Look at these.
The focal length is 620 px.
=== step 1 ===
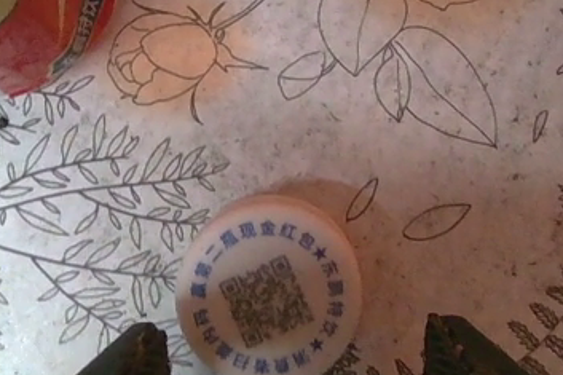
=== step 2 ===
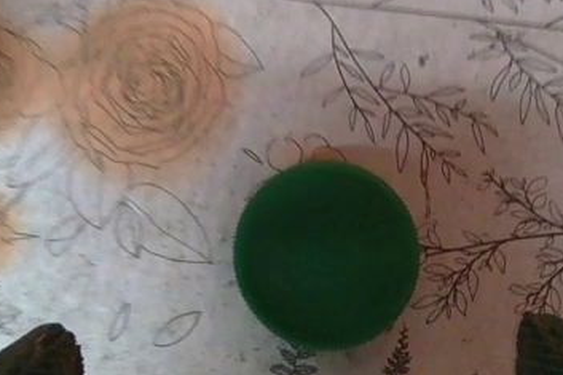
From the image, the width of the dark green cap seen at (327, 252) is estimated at 0.038 m.
